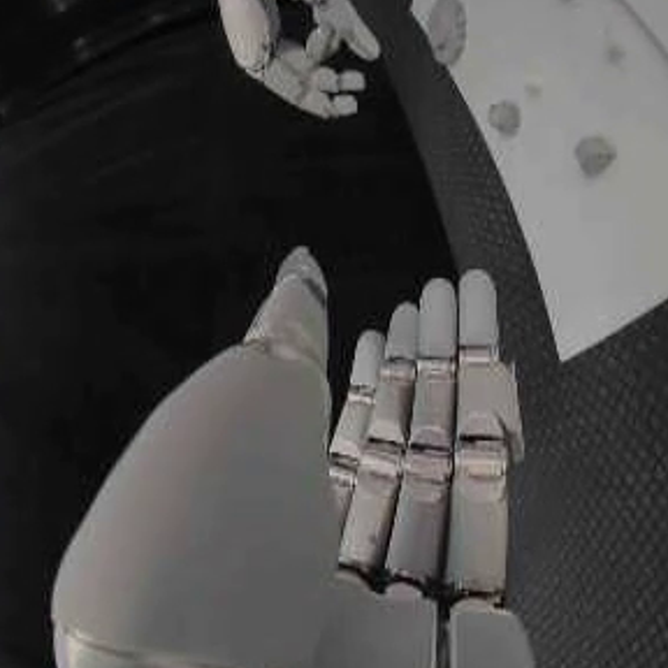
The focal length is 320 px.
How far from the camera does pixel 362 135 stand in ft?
2.762

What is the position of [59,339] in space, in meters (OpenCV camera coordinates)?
(-0.690, -0.009, 0.600)

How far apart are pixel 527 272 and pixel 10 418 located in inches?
41.45

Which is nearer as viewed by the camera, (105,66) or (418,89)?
(418,89)

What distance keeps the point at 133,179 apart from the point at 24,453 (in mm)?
686

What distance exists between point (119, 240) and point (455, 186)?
0.789 meters

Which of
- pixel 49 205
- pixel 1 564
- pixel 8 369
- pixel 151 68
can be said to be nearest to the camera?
pixel 1 564

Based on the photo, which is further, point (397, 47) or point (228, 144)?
point (228, 144)

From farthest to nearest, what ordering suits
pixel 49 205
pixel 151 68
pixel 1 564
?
1. pixel 151 68
2. pixel 49 205
3. pixel 1 564

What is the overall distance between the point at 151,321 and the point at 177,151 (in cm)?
44.6

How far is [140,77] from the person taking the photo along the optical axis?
93.7 centimetres

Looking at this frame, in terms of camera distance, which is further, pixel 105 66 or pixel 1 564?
pixel 105 66

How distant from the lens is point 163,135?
2.707ft

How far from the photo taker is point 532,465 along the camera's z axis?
0.871 feet

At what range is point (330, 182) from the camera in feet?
2.545

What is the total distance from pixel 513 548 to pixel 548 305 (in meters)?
0.207

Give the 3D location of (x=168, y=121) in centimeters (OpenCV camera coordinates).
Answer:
(-50.0, -56.7, 84.6)

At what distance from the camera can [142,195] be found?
2.459ft

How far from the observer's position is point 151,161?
0.792 meters

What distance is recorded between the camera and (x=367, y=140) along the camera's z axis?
83.6cm

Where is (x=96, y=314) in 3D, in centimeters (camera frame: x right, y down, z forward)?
(-57.8, -5.5, 63.1)

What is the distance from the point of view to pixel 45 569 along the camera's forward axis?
0.419m

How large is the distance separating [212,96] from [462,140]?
0.891 m
